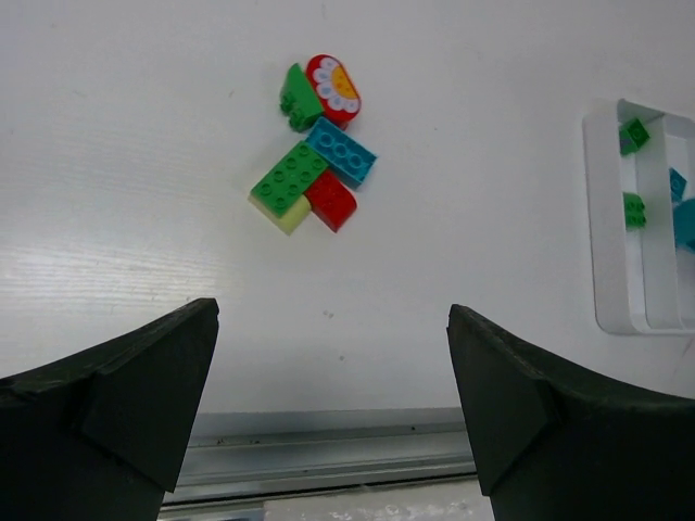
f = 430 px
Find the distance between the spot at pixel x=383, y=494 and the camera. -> 367 mm from the camera.
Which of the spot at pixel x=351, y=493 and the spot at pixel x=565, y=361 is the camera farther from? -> The spot at pixel x=351, y=493 is further away.
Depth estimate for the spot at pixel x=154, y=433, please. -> Roughly 103 mm from the viewpoint.
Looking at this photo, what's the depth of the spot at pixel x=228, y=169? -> I'd estimate 363 mm.
